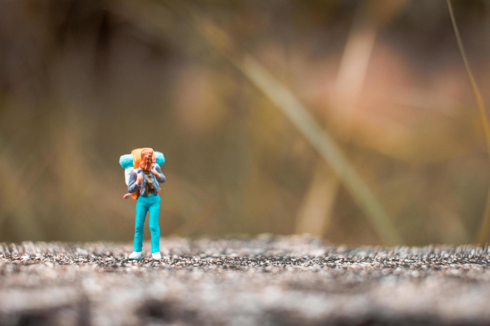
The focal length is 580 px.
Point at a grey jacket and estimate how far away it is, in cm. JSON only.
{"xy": [143, 184], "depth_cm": 10.3}
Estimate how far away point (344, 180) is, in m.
0.154
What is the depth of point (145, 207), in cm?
10.4
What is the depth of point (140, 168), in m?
0.104
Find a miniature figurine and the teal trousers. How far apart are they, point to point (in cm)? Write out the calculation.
Miniature figurine: pixel (144, 195), depth ≈ 10.4 cm
Teal trousers: pixel (153, 221), depth ≈ 10.4 cm
Gap in the image plane ≈ 0.5 cm
Depth gap = 10.4 - 10.4 = 0.0 cm
Total distance = √(gap in the image plane² + depth gap²) = √(0.5² + 0.0²) = 0.5 cm
